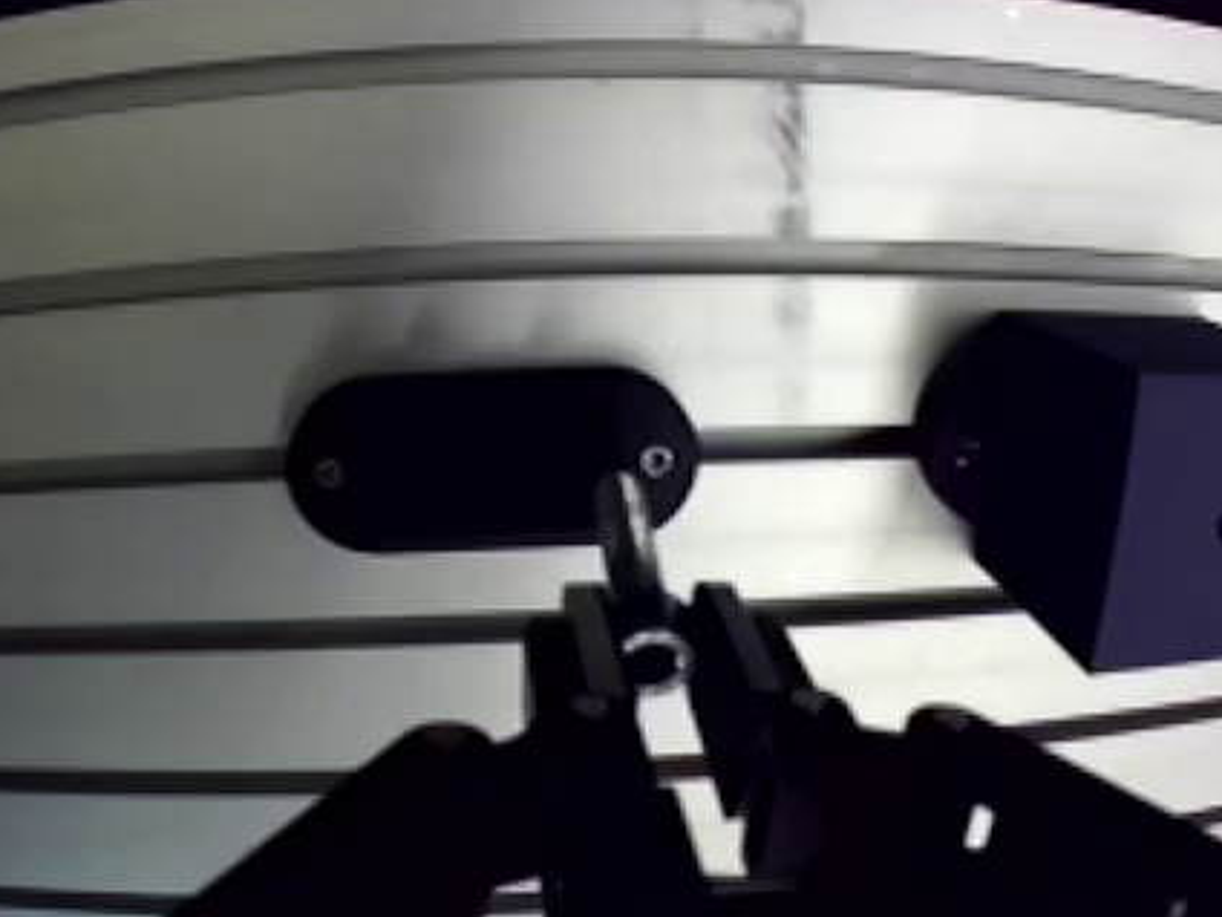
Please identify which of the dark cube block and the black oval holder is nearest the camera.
the dark cube block
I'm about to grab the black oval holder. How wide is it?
approx. 1.8 inches
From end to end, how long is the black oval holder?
approx. 4.2 inches
